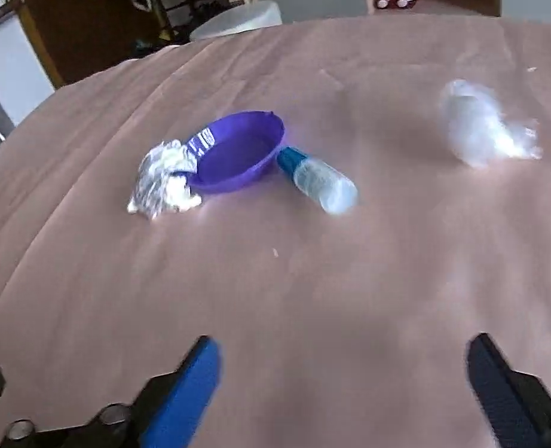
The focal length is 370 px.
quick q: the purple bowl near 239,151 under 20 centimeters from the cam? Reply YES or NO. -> NO
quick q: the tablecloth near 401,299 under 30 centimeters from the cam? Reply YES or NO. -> YES
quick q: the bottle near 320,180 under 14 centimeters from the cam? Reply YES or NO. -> NO
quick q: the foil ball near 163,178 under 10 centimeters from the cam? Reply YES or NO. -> NO
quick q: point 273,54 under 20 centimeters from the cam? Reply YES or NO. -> NO
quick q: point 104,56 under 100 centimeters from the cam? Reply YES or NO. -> NO
